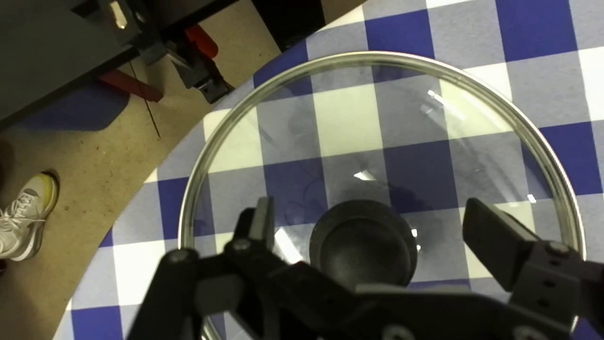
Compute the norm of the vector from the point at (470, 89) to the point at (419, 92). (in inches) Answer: 1.2 in
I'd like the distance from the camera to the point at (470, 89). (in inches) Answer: 8.5 in
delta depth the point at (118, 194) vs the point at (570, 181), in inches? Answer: 33.1 in
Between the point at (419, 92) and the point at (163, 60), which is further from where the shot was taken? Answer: The point at (163, 60)
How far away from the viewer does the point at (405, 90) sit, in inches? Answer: 8.8 in
